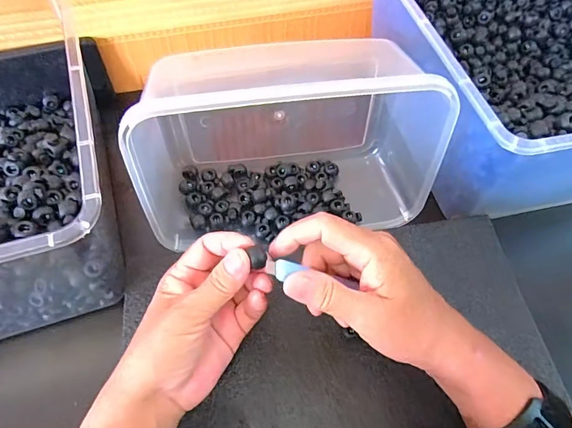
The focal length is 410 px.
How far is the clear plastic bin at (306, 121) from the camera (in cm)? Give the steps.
Edge pixels: (118, 145), (460, 106)
True span: about 29.6 cm
Span in pixels = sqrt((460 - 118)^2 + (145 - 106)^2) = 344 px
Distance from the camera = focal length * true span / span in pixels = 410 * 29.6 / 344 = 35.3 cm
